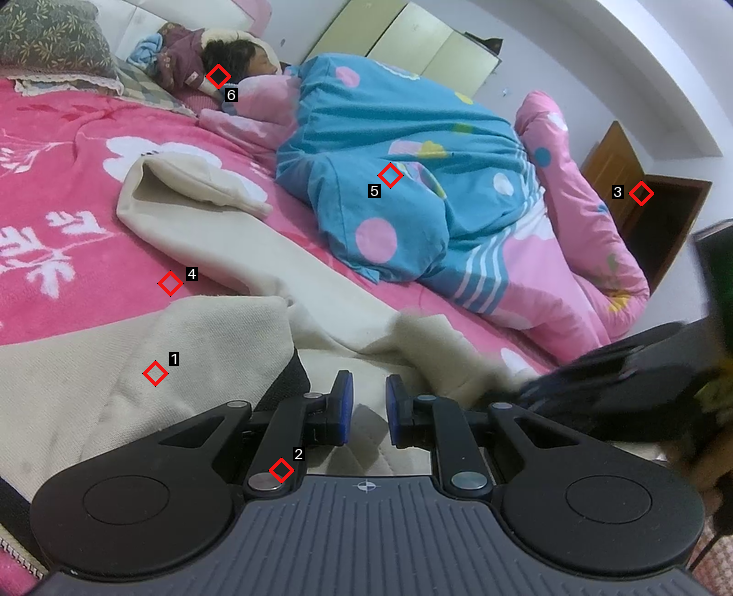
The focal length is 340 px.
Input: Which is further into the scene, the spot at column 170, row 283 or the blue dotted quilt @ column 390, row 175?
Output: blue dotted quilt @ column 390, row 175
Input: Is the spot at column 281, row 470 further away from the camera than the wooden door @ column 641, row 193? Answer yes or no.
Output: no
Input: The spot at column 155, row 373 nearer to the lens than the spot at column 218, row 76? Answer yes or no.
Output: yes
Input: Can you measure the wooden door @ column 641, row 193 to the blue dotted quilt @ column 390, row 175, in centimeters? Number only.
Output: 298.0
